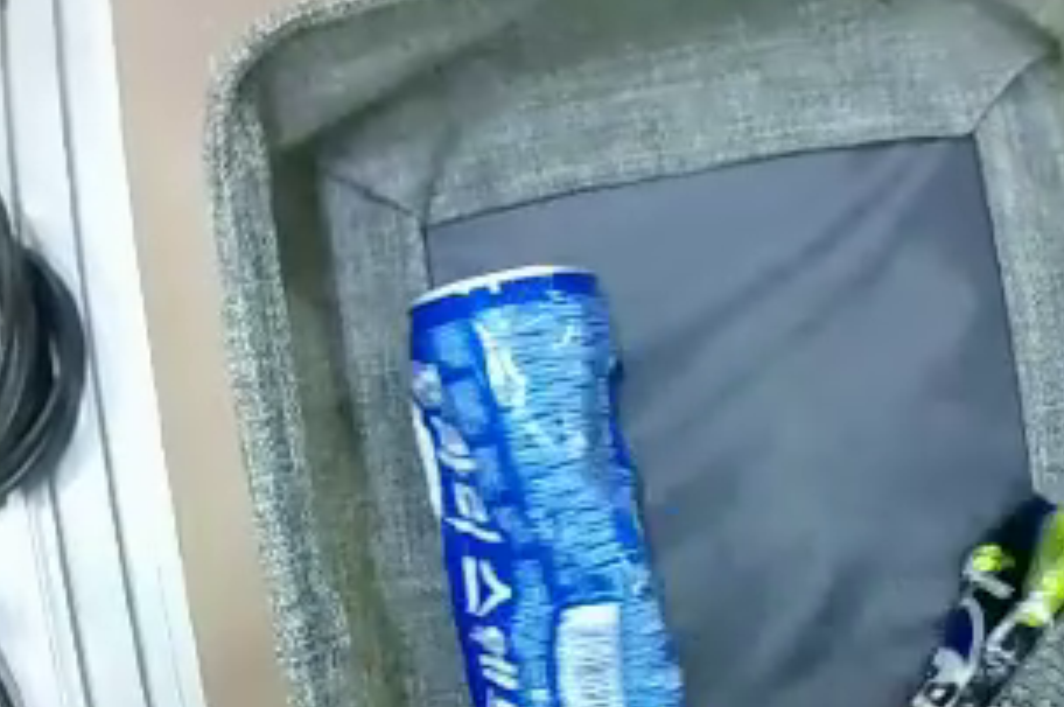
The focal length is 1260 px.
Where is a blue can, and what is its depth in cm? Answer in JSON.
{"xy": [540, 523], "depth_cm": 31.2}
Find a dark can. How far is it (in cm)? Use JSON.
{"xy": [1030, 684], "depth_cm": 29.2}
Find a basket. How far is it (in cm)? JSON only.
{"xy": [264, 421], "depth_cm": 28.8}
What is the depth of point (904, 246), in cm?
33.6
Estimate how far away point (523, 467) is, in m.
0.310
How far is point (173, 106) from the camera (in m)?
0.374
